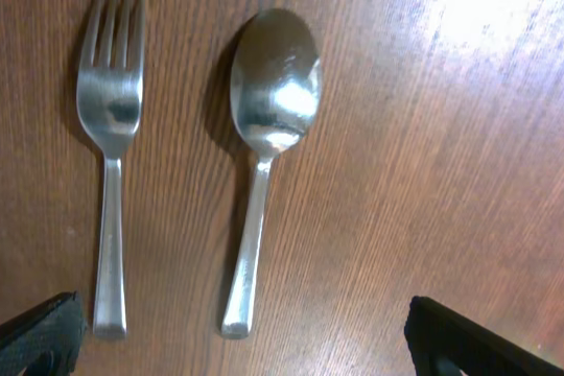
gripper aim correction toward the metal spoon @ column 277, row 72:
1.5 centimetres right and 5.5 centimetres up
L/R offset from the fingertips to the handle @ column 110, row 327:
8.0 centimetres left
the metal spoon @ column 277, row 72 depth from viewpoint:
14.7 centimetres
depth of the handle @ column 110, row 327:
20.2 centimetres
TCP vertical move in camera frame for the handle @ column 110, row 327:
down
